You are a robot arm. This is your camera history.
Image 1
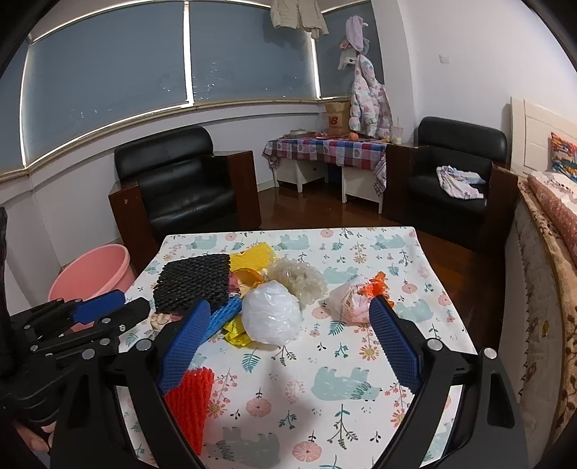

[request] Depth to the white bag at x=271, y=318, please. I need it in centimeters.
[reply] About 19.5 centimeters
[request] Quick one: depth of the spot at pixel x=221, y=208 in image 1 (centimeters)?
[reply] About 128.6 centimeters
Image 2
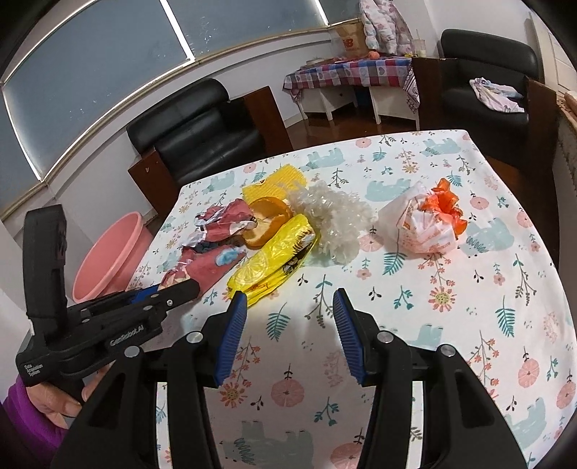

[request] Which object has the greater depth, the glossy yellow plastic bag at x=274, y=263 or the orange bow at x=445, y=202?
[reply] The glossy yellow plastic bag
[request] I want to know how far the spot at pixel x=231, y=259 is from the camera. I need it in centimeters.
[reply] About 21.4 centimeters
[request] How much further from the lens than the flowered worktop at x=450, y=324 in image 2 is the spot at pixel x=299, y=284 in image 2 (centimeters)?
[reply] About 7.0 centimeters
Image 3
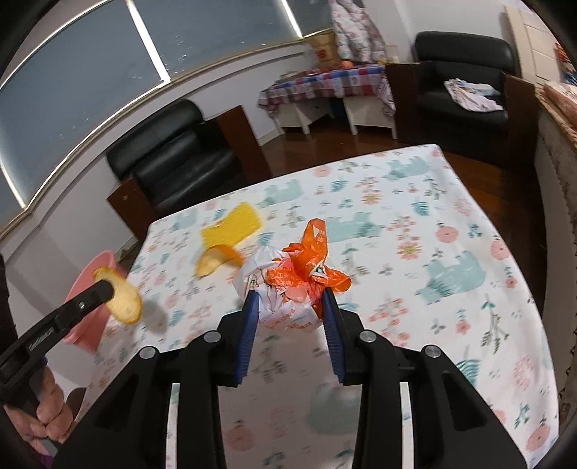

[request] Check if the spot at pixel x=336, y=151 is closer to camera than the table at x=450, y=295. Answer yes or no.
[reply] No
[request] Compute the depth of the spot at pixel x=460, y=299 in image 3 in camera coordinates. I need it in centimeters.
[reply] About 12.6 centimeters
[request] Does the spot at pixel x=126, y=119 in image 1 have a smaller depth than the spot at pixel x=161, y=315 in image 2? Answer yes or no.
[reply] No
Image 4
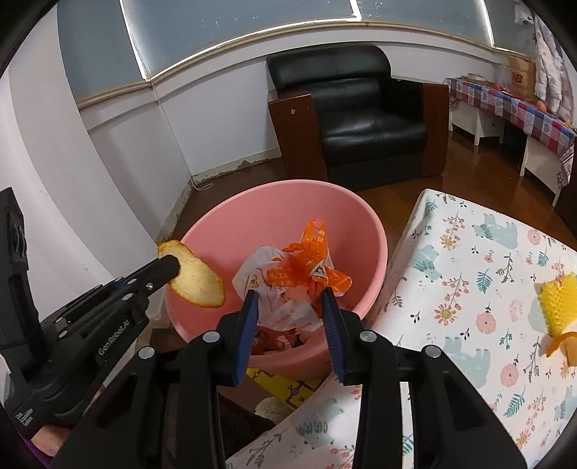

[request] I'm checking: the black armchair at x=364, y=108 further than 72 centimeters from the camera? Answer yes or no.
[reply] Yes
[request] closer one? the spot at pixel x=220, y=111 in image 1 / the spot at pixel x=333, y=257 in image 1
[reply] The spot at pixel x=333, y=257 in image 1
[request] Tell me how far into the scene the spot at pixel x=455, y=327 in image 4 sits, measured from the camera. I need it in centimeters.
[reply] About 13.5 centimeters
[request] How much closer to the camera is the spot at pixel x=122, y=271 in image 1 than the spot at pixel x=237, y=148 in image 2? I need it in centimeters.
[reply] 83.3 centimeters
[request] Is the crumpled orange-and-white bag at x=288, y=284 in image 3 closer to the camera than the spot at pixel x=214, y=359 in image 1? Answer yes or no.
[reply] Yes
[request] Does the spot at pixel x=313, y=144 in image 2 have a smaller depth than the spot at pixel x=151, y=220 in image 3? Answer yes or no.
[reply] No
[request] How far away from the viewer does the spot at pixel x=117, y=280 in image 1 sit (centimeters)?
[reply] About 29.0 centimeters
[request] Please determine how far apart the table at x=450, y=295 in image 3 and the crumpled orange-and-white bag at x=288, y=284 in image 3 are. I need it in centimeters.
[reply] About 12.5 centimeters
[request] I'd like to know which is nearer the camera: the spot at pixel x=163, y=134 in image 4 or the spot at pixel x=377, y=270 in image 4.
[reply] The spot at pixel x=377, y=270 in image 4
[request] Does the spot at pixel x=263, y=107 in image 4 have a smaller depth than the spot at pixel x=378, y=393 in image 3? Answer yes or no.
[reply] No
